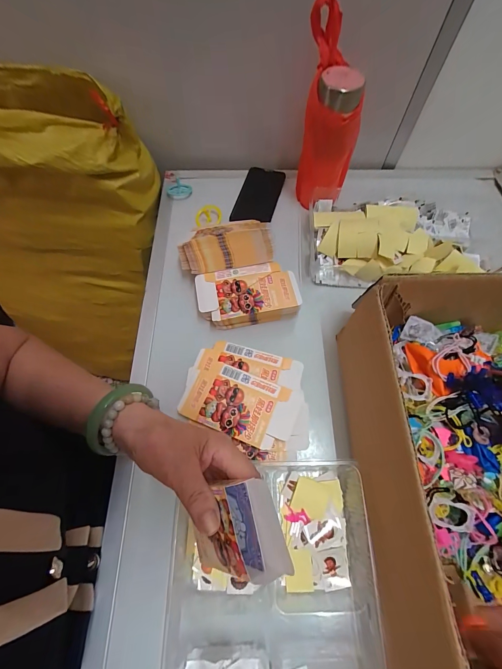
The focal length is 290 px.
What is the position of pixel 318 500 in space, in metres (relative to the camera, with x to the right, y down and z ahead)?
(0.082, 0.201, 0.347)

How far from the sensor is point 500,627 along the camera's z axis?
9.15 inches

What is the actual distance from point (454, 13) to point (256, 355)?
0.557 meters

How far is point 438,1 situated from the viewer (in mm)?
377

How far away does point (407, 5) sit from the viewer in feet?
1.225

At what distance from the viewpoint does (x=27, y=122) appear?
1.334ft

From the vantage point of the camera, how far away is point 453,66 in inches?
17.86

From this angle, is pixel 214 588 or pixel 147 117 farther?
pixel 147 117

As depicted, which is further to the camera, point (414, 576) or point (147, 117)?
point (147, 117)

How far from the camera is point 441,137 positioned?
21.86 inches

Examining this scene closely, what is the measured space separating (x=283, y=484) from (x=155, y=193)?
55.3 cm

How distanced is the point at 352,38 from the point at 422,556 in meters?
0.588

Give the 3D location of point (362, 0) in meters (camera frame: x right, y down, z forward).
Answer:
(0.133, -0.397, 0.337)

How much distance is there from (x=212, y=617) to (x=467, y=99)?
0.859 meters

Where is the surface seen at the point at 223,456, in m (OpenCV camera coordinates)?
(-0.023, 0.107, 0.254)

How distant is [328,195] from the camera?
516 mm

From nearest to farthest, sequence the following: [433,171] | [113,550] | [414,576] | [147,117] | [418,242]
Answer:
[414,576], [113,550], [418,242], [147,117], [433,171]

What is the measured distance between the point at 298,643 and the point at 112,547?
235mm

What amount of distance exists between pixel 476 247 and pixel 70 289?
34.36 inches

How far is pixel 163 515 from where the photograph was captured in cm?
39.2

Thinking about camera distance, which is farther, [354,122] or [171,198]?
[171,198]

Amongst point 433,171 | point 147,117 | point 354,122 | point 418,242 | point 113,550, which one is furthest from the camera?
point 433,171

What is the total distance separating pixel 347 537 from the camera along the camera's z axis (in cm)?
33.6
